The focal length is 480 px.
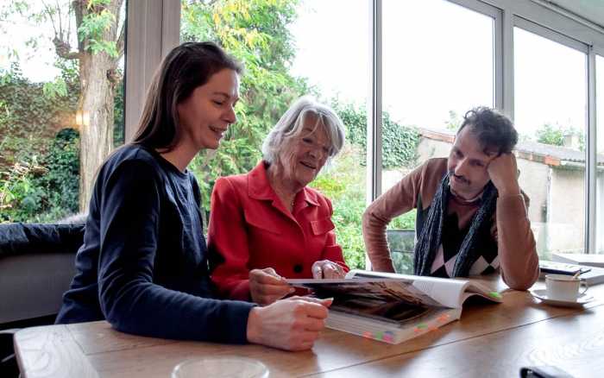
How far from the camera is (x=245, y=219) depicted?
1533 millimetres

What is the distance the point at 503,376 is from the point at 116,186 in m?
0.77

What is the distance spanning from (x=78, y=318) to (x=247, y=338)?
0.49m

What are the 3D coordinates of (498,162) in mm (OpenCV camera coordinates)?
(698, -94, 1700)

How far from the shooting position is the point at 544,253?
4.13 m

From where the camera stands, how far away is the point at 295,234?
161cm

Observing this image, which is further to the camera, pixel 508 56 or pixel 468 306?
pixel 508 56

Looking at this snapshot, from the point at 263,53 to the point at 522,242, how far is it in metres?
1.57

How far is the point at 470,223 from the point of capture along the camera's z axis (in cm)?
185

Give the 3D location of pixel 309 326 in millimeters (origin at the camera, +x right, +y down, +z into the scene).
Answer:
(12, 233, 809)

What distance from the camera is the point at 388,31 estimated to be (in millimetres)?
2965

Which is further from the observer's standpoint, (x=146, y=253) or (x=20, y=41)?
(x=20, y=41)

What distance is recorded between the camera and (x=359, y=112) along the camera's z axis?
288cm

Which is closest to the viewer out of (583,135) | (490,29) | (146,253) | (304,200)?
(146,253)

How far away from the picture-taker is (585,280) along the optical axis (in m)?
1.44

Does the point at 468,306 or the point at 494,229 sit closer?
the point at 468,306

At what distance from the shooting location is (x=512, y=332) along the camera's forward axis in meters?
0.95

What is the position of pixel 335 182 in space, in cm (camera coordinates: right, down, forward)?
(19, -4, 279)

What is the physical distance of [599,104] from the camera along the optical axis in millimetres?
4781

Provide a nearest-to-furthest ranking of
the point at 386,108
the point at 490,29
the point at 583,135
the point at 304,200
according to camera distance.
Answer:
1. the point at 304,200
2. the point at 386,108
3. the point at 490,29
4. the point at 583,135

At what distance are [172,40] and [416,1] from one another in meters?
1.81

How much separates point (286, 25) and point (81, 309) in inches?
75.1

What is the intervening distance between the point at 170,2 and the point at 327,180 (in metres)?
1.27
